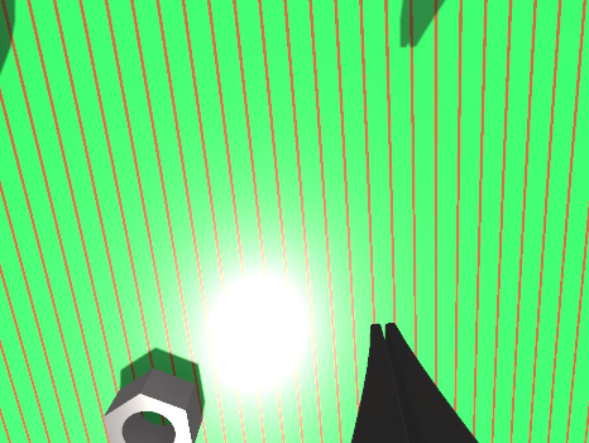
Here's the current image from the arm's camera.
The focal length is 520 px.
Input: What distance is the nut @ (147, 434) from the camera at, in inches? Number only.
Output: 8.7
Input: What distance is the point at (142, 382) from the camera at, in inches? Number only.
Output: 8.4
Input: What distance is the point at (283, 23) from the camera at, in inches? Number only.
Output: 6.9
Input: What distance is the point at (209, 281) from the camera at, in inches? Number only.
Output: 8.1
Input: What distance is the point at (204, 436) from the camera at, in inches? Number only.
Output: 9.1
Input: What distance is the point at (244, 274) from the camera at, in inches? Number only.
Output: 8.0
